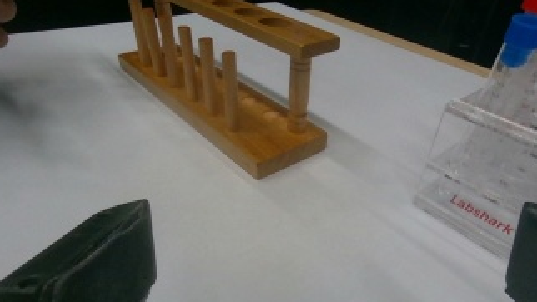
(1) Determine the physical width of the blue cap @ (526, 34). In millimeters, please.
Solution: 15 mm
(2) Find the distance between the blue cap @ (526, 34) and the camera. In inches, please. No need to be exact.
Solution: 6 in
